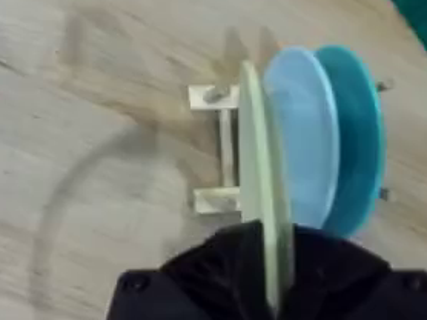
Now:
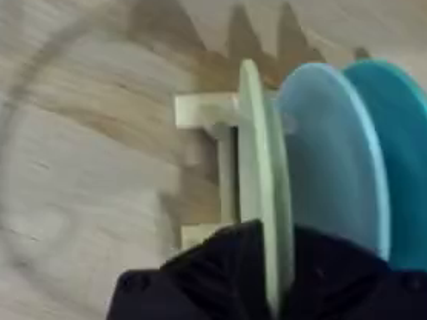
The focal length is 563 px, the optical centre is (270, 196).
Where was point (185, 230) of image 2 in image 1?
[196, 192]
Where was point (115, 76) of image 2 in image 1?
[146, 79]
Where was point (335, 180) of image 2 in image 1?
[304, 115]
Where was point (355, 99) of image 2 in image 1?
[313, 58]
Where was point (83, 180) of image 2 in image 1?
[122, 156]
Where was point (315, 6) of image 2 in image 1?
[286, 30]
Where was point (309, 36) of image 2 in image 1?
[283, 50]
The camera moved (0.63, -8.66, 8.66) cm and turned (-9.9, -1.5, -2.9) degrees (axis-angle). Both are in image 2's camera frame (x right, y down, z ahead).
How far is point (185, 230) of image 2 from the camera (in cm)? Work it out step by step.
Match in image 1: (196, 192)
Lens distortion: small
Corrected for the turn = (196, 192) rotated by (9.9, 1.5, 2.9) degrees = (213, 90)
Shift in y = 90 - 230 = -140 px
Pixels from centre = 90 - 196 = -106 px
Depth = (focal length * move down - pixels from centre * move ahead) / shift = (563 * (-8.66) - (-106) * 8.66) / (-140) = (-4875.58 - (-917.96)) / (-140) = -3957.62 / (-140) = 28.3 cm
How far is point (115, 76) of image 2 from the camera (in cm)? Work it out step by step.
Match in image 1: (146, 79)
Lens distortion: small
Corrected for the turn = (146, 79) rotated by (9.9, 1.5, 2.9) degrees = (164, -33)
Shift in y = -33 - 76 = -109 px
Pixels from centre = -33 - 196 = -229 px
Depth = (focal length * move down - pixels from centre * move ahead) / shift = (563 * (-8.66) - (-229) * 8.66) / (-109) = (-4875.58 - (-1983.14)) / (-109) = -2892.44 / (-109) = 26.5 cm
